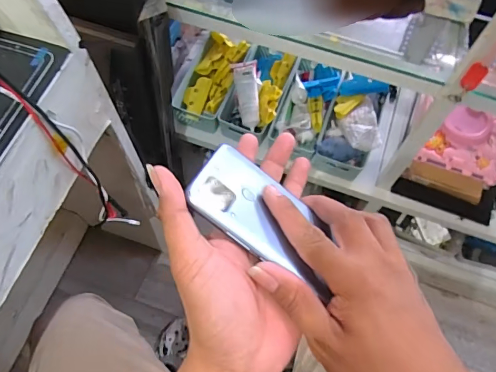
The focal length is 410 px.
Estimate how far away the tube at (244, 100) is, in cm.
88.2
